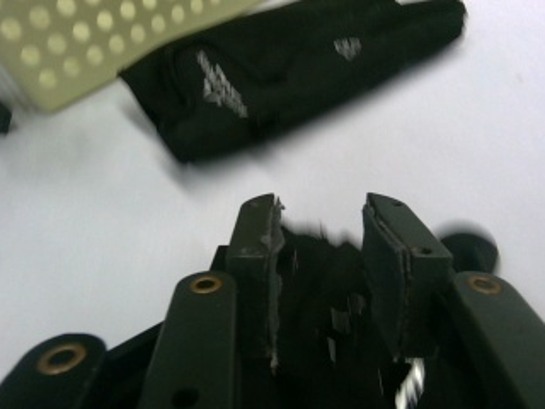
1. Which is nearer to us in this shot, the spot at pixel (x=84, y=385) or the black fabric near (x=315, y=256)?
spot at pixel (x=84, y=385)
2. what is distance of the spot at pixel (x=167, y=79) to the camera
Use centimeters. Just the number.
20.4
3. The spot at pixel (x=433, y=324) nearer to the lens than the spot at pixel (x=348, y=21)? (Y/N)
Y
